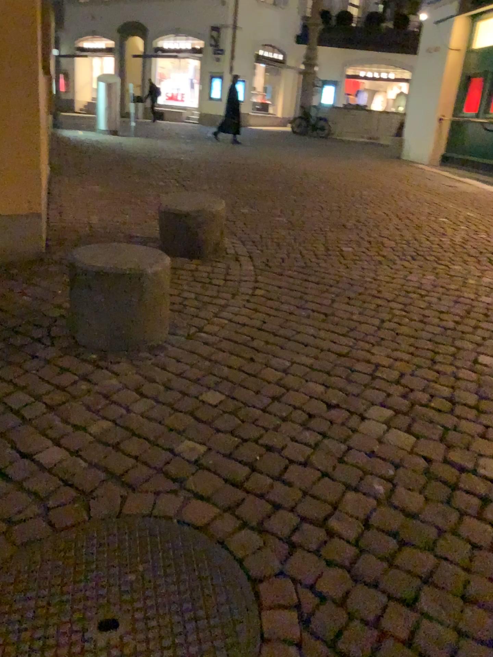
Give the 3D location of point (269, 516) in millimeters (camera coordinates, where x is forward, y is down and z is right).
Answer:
(1688, 604, 75)

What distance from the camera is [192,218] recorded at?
3.96 metres

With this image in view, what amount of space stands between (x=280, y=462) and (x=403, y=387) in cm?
81

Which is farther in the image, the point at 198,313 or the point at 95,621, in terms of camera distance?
the point at 198,313

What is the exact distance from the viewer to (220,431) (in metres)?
2.11

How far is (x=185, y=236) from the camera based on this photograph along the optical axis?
12.7 ft

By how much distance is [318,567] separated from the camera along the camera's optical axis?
1.51m

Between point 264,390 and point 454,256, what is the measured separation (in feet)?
9.07

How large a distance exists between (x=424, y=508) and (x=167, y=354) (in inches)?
55.9

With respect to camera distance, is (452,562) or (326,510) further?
(326,510)

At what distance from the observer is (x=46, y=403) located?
7.42 feet

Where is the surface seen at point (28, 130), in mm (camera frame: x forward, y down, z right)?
(3357, -1176, -1341)

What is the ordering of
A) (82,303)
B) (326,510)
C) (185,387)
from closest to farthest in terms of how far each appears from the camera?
(326,510), (185,387), (82,303)

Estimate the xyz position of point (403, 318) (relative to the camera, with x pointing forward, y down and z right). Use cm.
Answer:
(322, -2, 93)

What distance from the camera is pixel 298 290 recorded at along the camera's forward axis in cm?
362

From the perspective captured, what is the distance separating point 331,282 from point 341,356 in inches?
45.4

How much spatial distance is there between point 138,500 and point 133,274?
3.91ft

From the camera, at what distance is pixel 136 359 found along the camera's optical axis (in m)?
2.63

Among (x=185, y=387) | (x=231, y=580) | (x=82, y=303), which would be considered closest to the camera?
(x=231, y=580)

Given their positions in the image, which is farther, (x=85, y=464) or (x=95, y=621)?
(x=85, y=464)

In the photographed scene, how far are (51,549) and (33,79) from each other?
2.79 meters

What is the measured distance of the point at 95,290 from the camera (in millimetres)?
2570

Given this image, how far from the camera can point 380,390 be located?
95.7 inches
